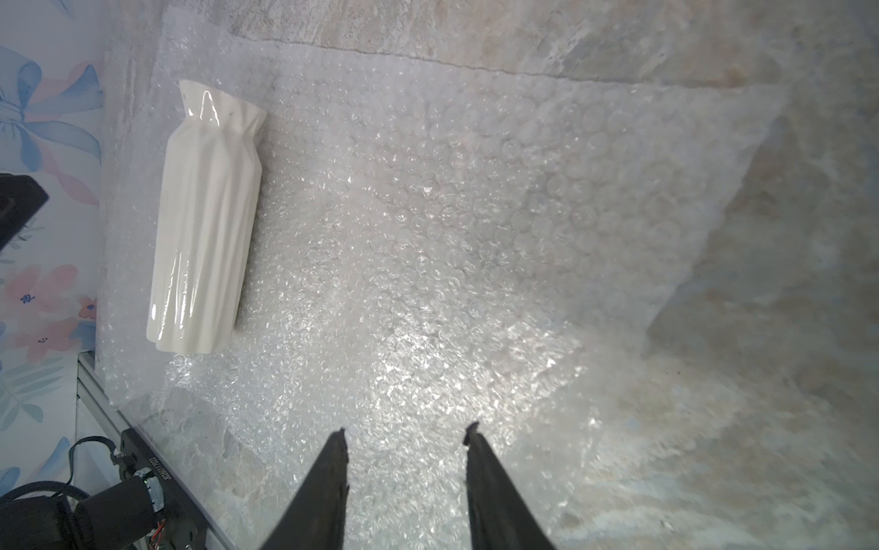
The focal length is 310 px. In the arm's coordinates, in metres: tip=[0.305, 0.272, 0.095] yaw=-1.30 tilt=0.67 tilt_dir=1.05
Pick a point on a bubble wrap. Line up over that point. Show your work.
Bubble wrap: at (486, 216)
Where the gripper would land: (497, 376)
Gap right in the picture ≈ -0.006 m
Gap up in the picture ≈ 0.082 m
Picture right, in the arm's axes = (cos(yaw), sin(yaw)) = (cos(-1.30), sin(-1.30)) = (0.267, -0.964)
Picture up, in the arm's axes = (-sin(yaw), cos(yaw)) = (0.964, 0.267)
Move = gap right × picture right + gap up × picture up = -0.006 × (0.267, -0.964) + 0.082 × (0.964, 0.267) = (0.077, 0.028) m
Target = tip + move = (0.305, 0.272) + (0.077, 0.028) = (0.382, 0.300) m
Length of the move = √(0.077² + 0.028²) = 0.082 m
Lined up before moving (within 0.02 m)? 0.082 ≥ 0.02, so no
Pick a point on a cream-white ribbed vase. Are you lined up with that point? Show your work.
Cream-white ribbed vase: at (212, 174)
Where the gripper would land: (497, 376)
Gap right in the picture ≈ -0.196 m
Gap up in the picture ≈ 0.118 m
Picture right, in the arm's axes = (cos(yaw), sin(yaw)) = (cos(-1.30), sin(-1.30)) = (0.267, -0.964)
Picture up, in the arm's axes = (-sin(yaw), cos(yaw)) = (0.964, 0.267)
Move = gap right × picture right + gap up × picture up = -0.196 × (0.267, -0.964) + 0.118 × (0.964, 0.267) = (0.061, 0.220) m
Target = tip + move = (0.305, 0.272) + (0.061, 0.220) = (0.366, 0.492) m
Length of the move = √(0.061² + 0.220²) = 0.228 m
Lined up (within 0.02 m)? 0.228 ≥ 0.02, so no
